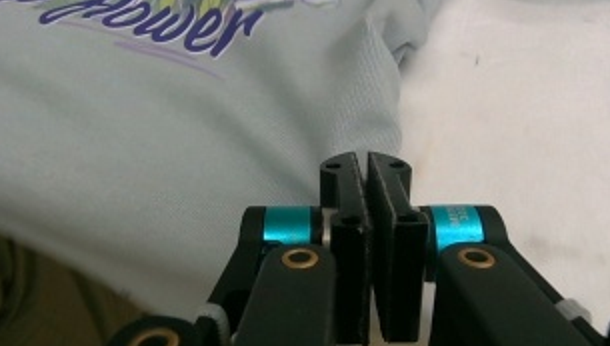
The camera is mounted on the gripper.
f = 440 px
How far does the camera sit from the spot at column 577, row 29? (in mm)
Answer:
It's 173 mm away.
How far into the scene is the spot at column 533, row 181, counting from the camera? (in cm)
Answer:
I'd say 12.9 cm.
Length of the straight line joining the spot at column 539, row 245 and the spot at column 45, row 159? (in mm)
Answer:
I'd say 157 mm.
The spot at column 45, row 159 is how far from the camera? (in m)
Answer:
Its depth is about 0.149 m.
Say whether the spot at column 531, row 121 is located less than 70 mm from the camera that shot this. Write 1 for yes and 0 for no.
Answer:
0
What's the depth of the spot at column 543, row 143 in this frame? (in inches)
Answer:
I'd estimate 5.4 in.
